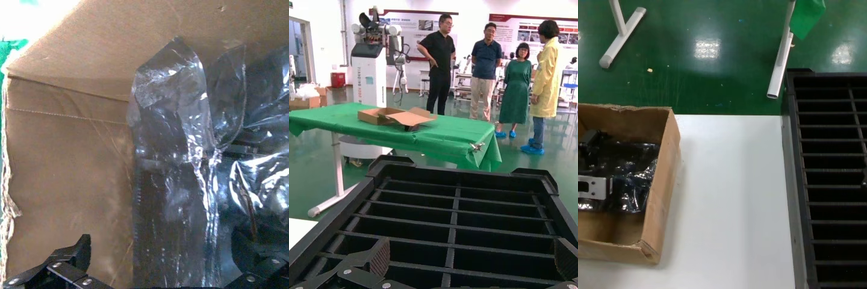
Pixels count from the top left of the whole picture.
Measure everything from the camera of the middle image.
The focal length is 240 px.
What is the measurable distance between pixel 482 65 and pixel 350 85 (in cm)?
529.9

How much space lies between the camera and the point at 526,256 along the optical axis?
0.280 m

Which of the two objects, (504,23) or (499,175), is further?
(504,23)

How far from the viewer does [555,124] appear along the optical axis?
15.630ft

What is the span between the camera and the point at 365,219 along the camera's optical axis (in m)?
0.346

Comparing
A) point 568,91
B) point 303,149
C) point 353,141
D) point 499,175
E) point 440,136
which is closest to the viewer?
point 499,175

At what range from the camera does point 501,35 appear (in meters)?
6.178

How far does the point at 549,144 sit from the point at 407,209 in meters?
3.679

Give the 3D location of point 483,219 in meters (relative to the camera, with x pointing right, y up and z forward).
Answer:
(0.078, -0.117, 0.360)

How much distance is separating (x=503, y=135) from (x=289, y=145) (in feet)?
9.688

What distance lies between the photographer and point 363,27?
243.9 centimetres

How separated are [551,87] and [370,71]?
1912 millimetres

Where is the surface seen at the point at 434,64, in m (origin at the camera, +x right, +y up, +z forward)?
(0.017, 1.149, 3.412)

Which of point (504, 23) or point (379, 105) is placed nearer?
point (379, 105)

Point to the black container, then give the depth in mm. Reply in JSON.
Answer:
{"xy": [459, 222], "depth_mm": 366}

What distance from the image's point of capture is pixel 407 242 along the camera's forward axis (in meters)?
0.300

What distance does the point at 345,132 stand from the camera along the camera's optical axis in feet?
4.204

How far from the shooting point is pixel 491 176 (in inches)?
17.43
